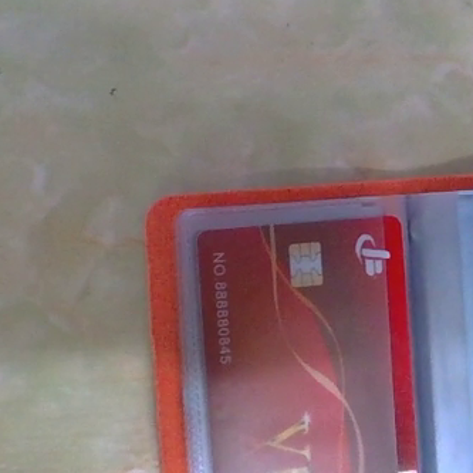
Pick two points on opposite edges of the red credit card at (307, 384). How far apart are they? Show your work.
True size ~ 5.4 cm
Edges: (207, 391), (411, 377)
Size in the image = sqrt((411 - 207)**2 + (391 - 377)**2) = 204 px
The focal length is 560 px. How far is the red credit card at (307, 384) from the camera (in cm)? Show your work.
Depth = focal length * true size / size in the image = 560 * 5.4 / 204 = 14.8 cm
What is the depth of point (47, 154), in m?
0.140
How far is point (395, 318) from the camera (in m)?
0.144
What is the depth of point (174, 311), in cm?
14.1
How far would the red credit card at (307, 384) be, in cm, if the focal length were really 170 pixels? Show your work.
Depth = focal length * true size / size in the image = 170 * 5.4 / 204 = 4.5 cm
